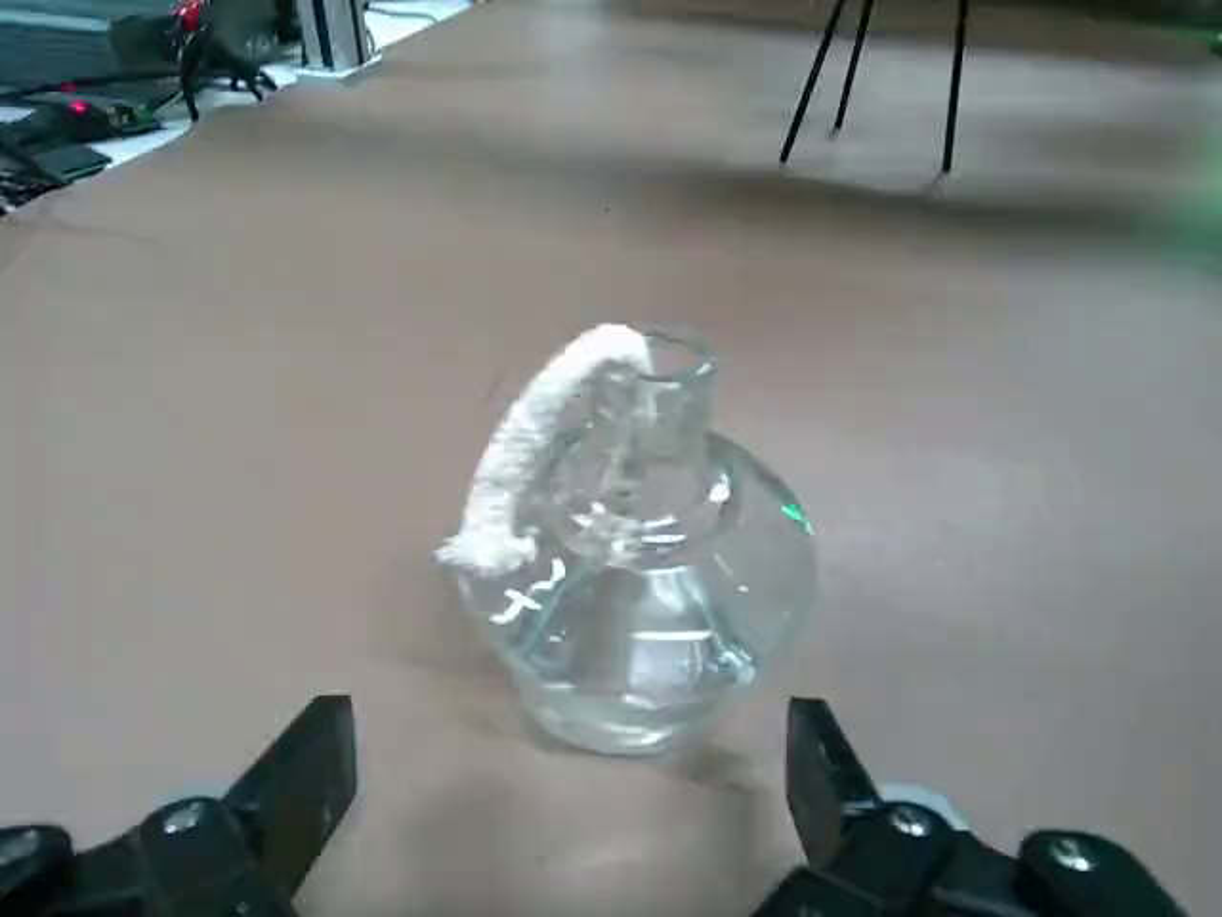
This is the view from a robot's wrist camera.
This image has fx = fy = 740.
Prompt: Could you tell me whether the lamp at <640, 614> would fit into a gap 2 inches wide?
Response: no

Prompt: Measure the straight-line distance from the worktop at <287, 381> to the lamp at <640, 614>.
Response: About 19 centimetres, straight-line.

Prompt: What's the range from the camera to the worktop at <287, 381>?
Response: Looks like 28 centimetres.

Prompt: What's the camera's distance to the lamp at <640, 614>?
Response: About 16 centimetres.

